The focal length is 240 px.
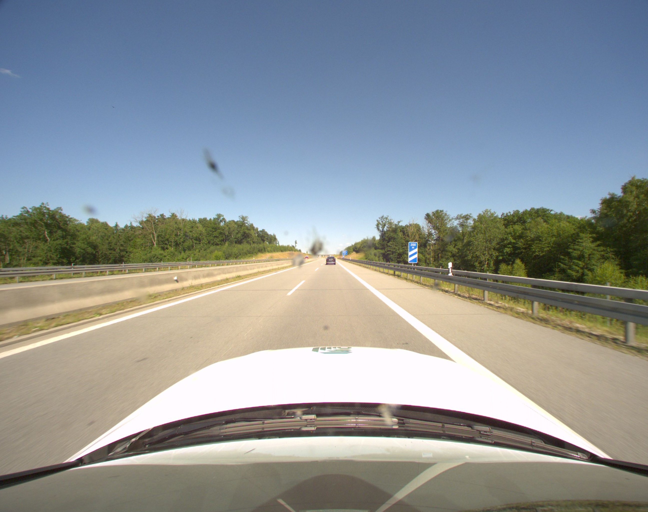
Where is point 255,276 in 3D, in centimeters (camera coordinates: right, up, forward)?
(-588, -179, 1961)

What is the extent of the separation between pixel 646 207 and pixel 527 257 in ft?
81.9

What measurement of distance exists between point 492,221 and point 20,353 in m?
80.7

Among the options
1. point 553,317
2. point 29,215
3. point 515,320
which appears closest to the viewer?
point 515,320

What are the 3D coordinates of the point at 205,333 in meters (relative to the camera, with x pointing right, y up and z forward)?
(-2.53, -1.59, 4.98)

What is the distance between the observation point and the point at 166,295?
32.4 feet

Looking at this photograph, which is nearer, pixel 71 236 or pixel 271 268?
pixel 271 268

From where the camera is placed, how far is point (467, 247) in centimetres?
7012

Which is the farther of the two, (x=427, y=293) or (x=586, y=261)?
(x=586, y=261)

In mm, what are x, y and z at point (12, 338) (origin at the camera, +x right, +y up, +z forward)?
(-6182, -1620, 4735)

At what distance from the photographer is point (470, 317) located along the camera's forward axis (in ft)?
19.3

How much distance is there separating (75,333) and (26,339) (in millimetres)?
746

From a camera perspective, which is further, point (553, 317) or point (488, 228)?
point (488, 228)

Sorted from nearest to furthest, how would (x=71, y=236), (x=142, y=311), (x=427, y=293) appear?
(x=142, y=311), (x=427, y=293), (x=71, y=236)

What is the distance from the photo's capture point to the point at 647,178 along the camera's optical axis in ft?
95.8

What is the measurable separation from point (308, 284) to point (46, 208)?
9544cm

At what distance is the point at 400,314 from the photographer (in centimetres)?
621

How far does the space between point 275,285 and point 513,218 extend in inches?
3580

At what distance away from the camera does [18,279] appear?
33.3ft

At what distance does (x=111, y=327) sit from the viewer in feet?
17.9

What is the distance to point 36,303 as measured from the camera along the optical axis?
5897 millimetres

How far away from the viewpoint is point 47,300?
20.1ft

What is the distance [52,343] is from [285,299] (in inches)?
218
